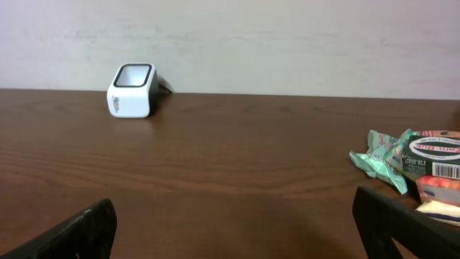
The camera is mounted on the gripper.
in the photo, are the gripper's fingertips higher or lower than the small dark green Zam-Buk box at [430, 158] lower
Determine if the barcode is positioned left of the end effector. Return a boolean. false
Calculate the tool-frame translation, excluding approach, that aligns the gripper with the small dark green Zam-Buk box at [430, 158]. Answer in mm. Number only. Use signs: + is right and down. 247, 80
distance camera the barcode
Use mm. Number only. 271
